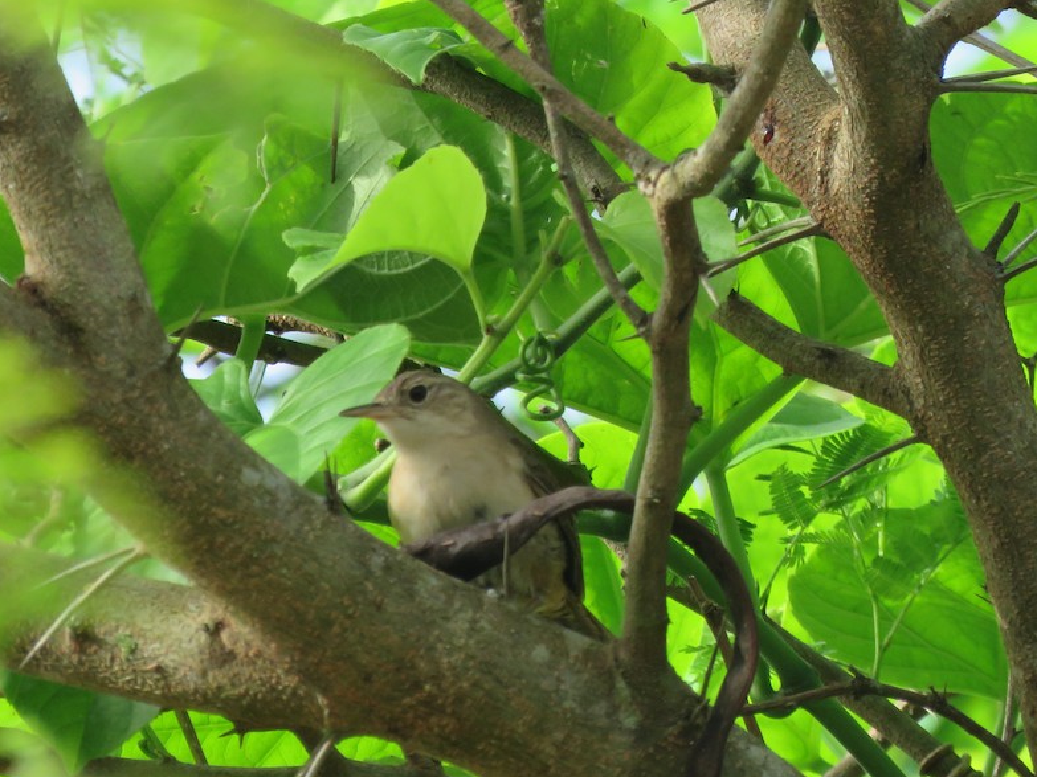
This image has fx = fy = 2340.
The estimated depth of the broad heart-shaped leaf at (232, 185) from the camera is 726 millimetres.
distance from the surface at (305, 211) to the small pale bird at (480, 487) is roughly 123 millimetres
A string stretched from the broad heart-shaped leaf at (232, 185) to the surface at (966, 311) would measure 225 millimetres.
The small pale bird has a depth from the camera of 802 millimetres.
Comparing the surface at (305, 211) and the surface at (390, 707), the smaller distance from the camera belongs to the surface at (390, 707).
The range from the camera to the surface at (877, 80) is 654 millimetres.
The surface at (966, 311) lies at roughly 683 millimetres from the camera.
